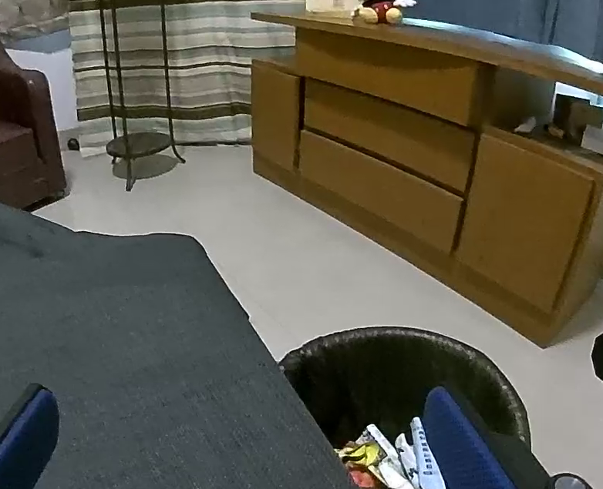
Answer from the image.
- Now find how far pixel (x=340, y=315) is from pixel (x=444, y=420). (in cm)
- 115.3cm.
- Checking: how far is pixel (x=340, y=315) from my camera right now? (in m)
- 1.244m.
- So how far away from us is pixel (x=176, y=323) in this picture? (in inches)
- 12.0in.
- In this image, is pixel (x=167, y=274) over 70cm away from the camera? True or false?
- False.
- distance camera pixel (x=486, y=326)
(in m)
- 1.209m.
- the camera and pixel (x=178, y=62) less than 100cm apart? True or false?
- False.
